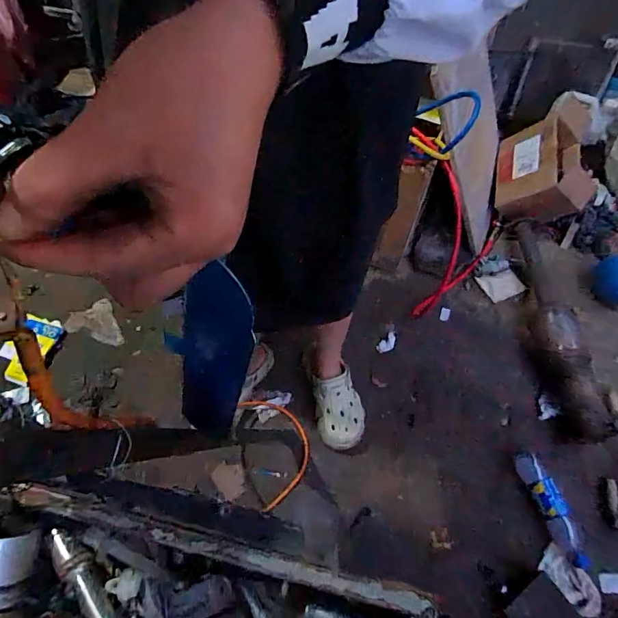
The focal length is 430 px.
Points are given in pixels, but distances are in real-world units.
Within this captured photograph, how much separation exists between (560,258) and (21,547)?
140.3 centimetres

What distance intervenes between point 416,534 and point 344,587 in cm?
80.4

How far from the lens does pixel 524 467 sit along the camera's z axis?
986 millimetres

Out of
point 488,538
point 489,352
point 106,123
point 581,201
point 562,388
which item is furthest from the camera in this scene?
point 581,201

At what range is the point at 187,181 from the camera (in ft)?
0.505

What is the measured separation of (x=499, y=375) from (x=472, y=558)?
0.447m

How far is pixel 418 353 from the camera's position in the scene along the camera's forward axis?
1.174 m

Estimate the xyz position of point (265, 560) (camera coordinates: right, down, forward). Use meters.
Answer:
(-0.025, 0.144, 0.248)

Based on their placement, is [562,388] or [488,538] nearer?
[488,538]

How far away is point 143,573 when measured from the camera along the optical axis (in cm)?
27.9

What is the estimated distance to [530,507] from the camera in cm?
94.8

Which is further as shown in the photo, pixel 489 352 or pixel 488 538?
pixel 489 352

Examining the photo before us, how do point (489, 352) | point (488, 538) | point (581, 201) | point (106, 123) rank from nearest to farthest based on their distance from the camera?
point (106, 123) → point (488, 538) → point (489, 352) → point (581, 201)

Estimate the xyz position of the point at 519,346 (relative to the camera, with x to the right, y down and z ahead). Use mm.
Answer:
(571, 101, 1173)

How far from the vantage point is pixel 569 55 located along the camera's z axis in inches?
55.87

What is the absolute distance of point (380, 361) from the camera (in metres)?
1.140

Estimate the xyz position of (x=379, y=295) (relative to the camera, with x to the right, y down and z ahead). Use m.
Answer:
(0.198, -0.037, 1.207)

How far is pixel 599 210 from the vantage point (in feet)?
4.478

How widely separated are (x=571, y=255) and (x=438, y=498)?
2.648 feet

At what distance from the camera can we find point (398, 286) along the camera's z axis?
1.230 metres

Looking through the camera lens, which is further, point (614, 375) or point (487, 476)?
point (614, 375)

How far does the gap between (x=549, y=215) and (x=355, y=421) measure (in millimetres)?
924

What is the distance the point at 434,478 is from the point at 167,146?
102.6 cm
